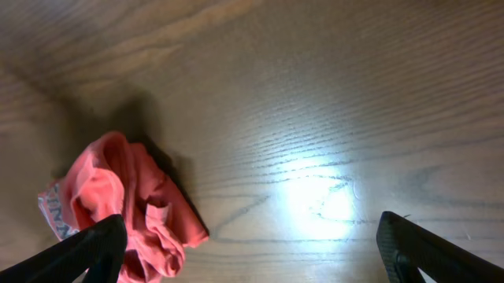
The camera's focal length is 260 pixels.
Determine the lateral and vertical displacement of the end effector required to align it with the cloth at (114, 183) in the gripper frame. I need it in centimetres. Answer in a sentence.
In the gripper's frame, pointing the fingers straight at the cloth at (114, 183) calls for a shift of 13.5 centimetres to the left and 7.3 centimetres down.
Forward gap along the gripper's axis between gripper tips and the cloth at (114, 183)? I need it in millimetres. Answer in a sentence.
Projected onto the approach axis, the distance from the fingertips to the cloth at (114, 183) comes to 139 millimetres.
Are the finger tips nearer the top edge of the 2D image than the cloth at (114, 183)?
No.
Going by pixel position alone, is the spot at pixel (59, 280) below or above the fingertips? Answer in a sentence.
The spot at pixel (59, 280) appears below the fingertips in the picture.
